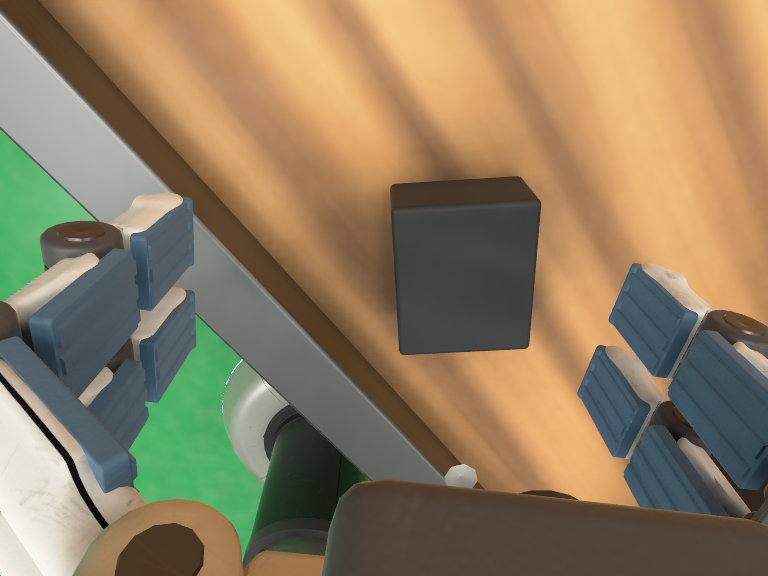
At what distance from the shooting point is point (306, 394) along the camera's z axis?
212mm

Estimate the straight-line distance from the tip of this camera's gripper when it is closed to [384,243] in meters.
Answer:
0.06

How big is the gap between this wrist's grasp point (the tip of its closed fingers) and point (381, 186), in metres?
0.06

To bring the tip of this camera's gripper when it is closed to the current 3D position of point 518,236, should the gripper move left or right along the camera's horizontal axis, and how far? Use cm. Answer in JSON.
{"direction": "right", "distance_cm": 4.0}

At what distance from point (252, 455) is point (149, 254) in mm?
807

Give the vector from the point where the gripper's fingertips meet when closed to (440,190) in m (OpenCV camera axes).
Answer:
(0.014, -0.040, 0.032)

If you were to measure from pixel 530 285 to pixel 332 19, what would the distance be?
0.11 m

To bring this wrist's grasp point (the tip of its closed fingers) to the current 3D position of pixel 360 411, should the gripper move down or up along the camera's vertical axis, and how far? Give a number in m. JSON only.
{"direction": "down", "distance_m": 0.047}

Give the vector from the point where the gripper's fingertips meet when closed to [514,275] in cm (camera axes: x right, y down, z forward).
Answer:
(4.0, -0.9, 3.0)

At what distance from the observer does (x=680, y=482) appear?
0.369 ft

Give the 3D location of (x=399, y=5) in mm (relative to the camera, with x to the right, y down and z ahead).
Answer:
(5, -92, 167)

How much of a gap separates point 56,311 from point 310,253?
13.0 centimetres

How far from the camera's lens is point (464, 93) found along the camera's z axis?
7.06 inches

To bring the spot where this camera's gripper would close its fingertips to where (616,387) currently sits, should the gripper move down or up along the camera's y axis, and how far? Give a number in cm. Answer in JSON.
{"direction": "down", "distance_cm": 2.3}

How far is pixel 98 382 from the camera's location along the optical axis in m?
0.11

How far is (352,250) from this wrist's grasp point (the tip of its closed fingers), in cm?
6.5

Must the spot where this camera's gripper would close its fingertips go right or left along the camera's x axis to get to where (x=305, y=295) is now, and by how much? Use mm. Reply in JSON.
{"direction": "left", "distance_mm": 39}

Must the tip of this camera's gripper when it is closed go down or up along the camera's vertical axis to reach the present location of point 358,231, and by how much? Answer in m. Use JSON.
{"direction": "up", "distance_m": 0.027}

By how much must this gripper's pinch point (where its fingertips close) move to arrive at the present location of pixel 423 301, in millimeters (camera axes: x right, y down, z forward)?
(8, 0, 35)

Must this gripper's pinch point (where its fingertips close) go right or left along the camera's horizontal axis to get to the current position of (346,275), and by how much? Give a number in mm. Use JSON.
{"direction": "left", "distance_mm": 22}
